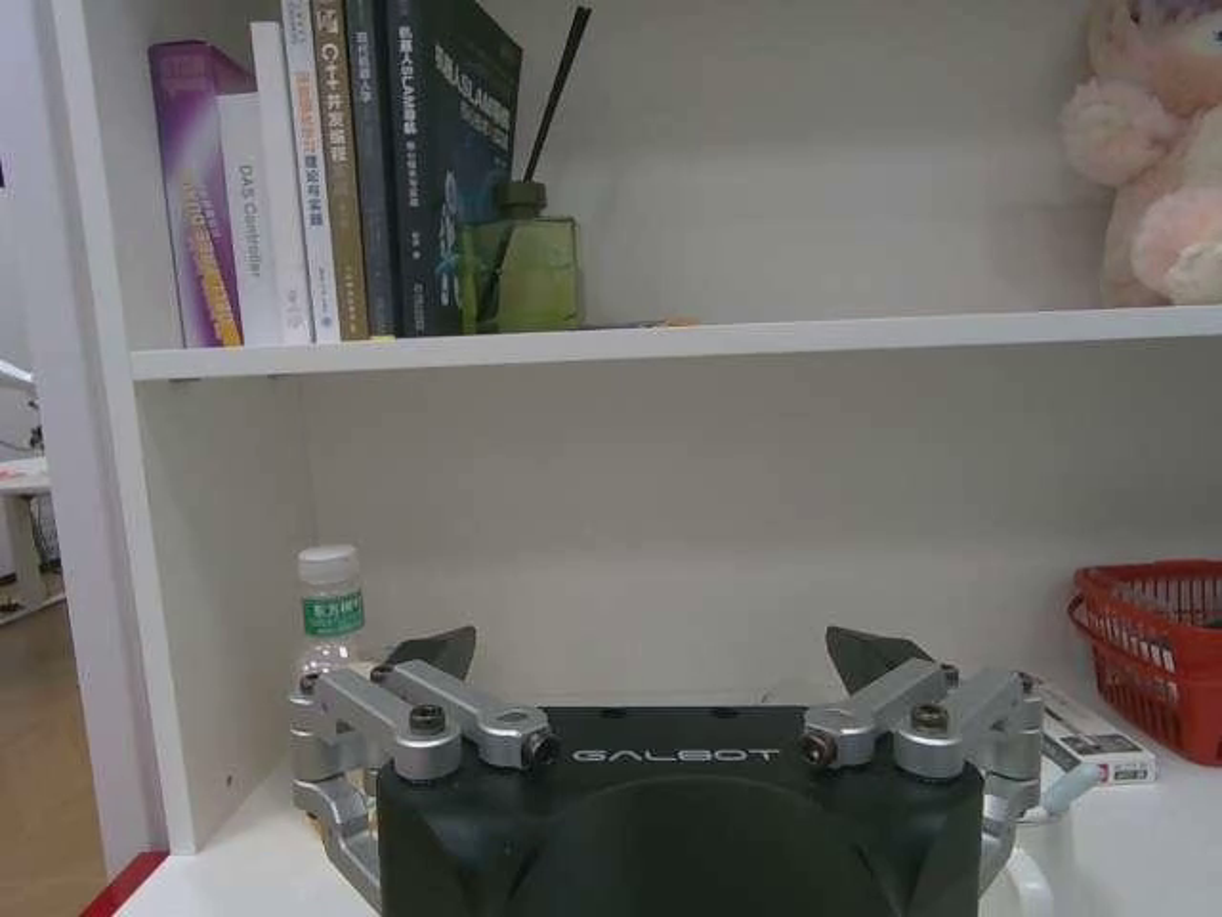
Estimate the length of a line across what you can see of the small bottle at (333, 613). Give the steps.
Physical size: about 4.0 cm
Edge pixels: (302, 612), (363, 614)
Size in the image = sqrt((363 - 302)^2 + (614 - 612)^2) = 61 px
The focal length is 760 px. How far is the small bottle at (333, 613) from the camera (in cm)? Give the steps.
Distance from the camera = focal length * physical size / size in the image = 760 * 4.0 / 61 = 49.8 cm
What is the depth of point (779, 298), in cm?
68.8
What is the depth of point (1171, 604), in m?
0.706
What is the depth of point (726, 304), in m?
0.690
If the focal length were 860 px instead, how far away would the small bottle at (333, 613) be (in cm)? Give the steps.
Distance from the camera = focal length * physical size / size in the image = 860 * 4.0 / 61 = 56.4 cm
